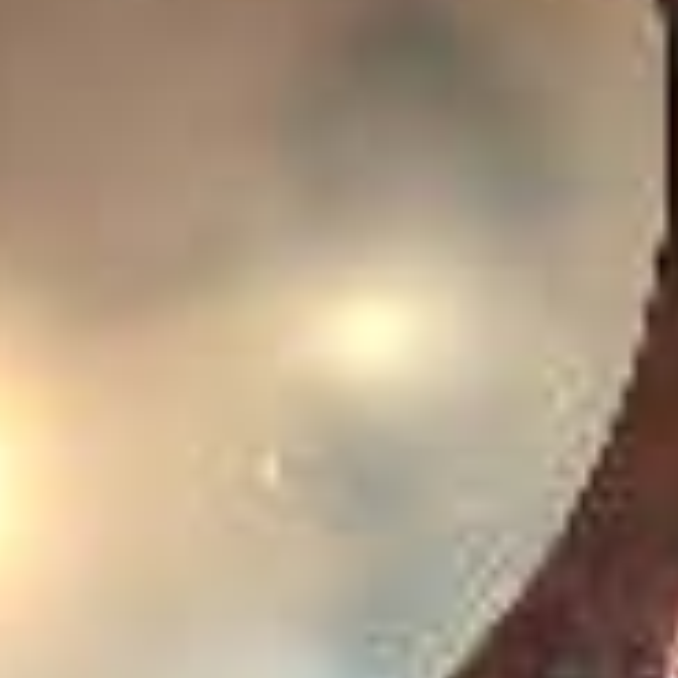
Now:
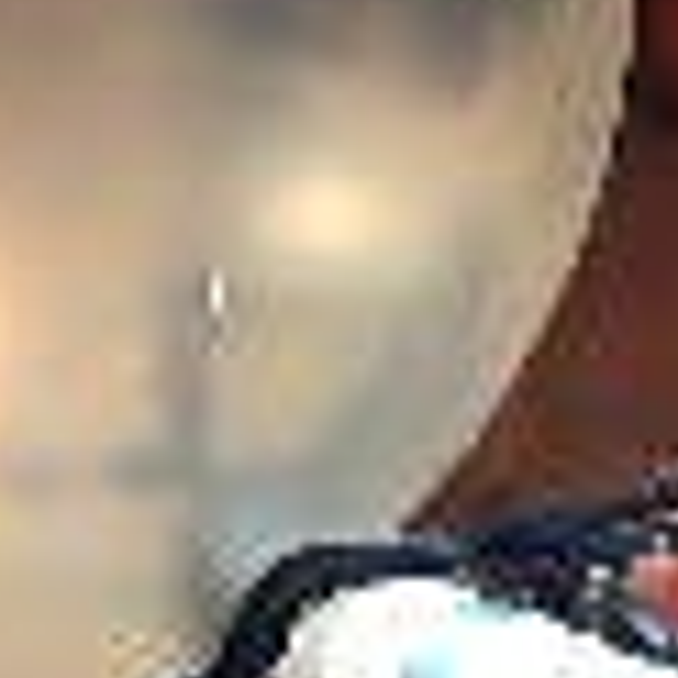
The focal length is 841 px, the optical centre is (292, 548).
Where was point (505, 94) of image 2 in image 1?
[549, 275]
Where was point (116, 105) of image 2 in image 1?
[187, 295]
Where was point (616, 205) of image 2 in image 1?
[656, 323]
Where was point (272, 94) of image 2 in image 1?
[329, 276]
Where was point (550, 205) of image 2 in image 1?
[592, 362]
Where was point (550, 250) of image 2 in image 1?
[592, 404]
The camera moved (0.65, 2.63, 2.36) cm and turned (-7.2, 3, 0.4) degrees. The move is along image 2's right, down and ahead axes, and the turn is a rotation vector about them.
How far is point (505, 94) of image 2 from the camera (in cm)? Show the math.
Same point in image 1: (549, 275)
Lens distortion: too large to triangulate
Depth by eye: about 44.8 cm
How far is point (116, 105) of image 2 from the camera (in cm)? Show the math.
Same point in image 1: (187, 295)
Lens distortion: too large to triangulate
Depth by eye: about 31.3 cm
